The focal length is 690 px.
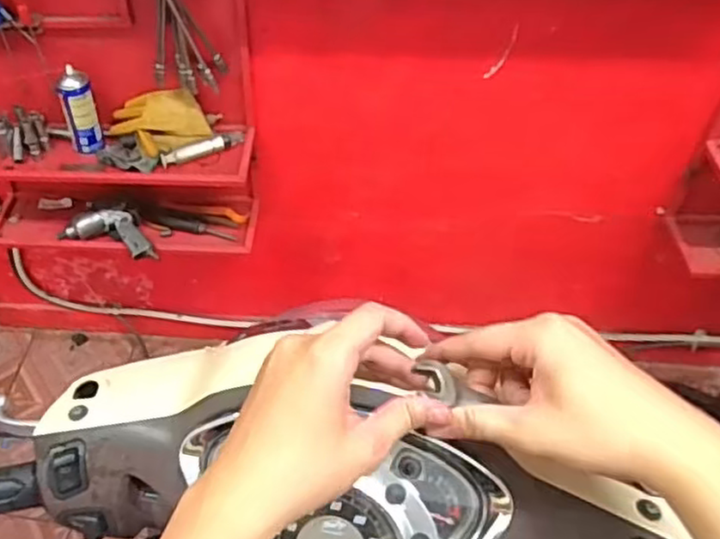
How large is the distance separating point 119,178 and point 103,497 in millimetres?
938

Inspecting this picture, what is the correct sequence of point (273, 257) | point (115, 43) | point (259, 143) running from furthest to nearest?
point (273, 257), point (259, 143), point (115, 43)

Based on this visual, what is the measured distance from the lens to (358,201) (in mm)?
1530

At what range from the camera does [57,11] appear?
113.7 centimetres

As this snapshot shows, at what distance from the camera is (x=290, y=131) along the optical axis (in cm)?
139.2

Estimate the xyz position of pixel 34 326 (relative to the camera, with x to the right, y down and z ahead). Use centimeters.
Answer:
(-91.0, 15.8, 179.2)

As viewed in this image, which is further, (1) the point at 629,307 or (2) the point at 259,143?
(1) the point at 629,307

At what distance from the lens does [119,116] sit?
129.0cm

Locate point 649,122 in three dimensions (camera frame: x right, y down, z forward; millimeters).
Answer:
(522, -280, 1396)

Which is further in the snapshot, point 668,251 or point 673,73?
point 668,251

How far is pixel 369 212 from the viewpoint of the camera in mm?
1546

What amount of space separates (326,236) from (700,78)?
764 mm

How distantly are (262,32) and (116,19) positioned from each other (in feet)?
0.860

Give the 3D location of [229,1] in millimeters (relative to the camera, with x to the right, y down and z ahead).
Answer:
(-231, -465, 1153)

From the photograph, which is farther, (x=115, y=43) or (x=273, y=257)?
(x=273, y=257)

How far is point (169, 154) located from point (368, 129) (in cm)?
40.7

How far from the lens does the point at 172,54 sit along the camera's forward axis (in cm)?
117.4

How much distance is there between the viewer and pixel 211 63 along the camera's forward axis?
1203 millimetres

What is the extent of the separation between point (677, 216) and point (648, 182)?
102 mm

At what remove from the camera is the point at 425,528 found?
0.441 metres

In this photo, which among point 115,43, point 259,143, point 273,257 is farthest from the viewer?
point 273,257

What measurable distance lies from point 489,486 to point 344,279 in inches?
47.80

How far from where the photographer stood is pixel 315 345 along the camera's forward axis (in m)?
0.365
